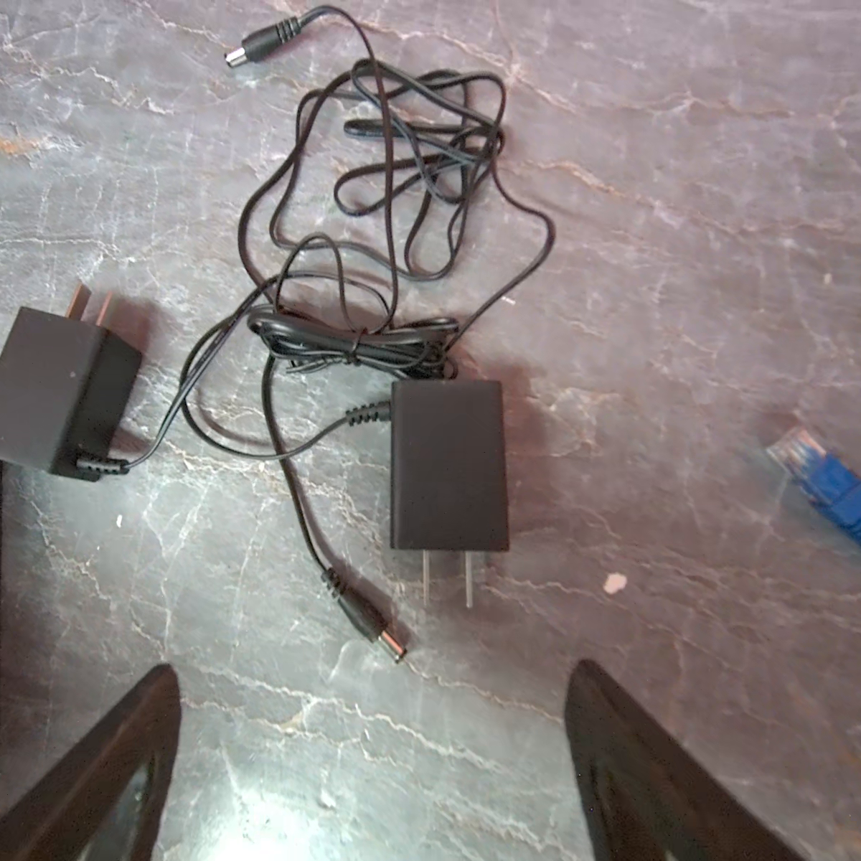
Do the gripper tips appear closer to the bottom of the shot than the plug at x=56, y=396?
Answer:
Yes.
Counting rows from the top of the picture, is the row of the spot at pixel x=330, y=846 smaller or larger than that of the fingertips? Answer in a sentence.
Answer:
The row number is larger for the spot at pixel x=330, y=846.
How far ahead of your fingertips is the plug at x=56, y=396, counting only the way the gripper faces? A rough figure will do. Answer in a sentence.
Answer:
The forward distance from the fingertips along the gripper's axis to the plug at x=56, y=396 is 9 cm.
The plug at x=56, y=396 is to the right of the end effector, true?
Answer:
no
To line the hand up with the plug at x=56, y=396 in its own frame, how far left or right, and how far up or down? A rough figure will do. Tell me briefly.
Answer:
It's 10 cm left and 2 cm up.
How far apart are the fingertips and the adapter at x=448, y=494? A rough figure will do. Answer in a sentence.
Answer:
The distance separating the adapter at x=448, y=494 from the fingertips is 6 cm.
